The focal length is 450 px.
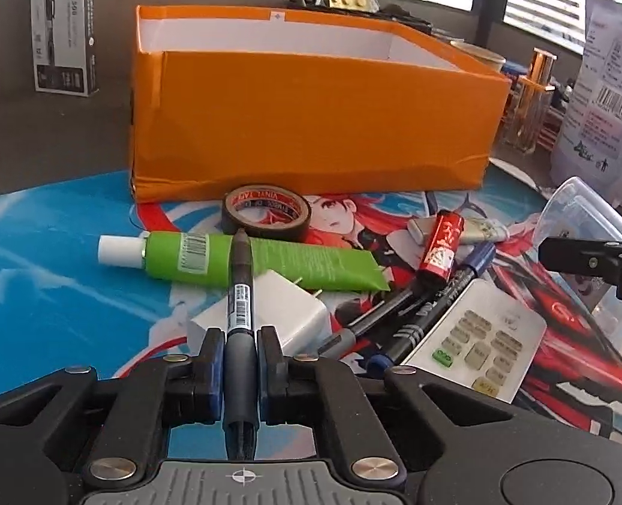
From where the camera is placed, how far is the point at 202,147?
0.271 m

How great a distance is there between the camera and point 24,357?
17.1 centimetres

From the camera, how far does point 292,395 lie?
0.096m

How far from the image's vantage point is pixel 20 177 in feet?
0.928

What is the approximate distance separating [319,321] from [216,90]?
5.88 inches

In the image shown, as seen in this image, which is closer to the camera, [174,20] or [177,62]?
[177,62]

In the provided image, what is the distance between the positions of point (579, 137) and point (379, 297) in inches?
12.73

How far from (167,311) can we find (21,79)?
1.322 feet

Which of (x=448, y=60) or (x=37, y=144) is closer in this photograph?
(x=37, y=144)

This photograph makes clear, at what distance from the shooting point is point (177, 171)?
0.276m

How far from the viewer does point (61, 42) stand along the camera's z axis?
1.242 feet

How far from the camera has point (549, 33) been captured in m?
0.611

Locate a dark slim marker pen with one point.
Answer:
(240, 295)

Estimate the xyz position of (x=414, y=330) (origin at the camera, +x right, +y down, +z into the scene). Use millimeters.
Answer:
(52, 38, 216)

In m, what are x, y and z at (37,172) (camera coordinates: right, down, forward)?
(-0.207, -0.060, 0.291)

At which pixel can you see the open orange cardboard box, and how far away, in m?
(305, 110), 0.277 m

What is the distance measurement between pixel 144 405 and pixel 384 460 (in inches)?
1.73

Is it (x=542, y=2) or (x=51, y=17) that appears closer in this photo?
(x=51, y=17)

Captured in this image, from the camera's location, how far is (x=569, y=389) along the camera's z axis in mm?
215
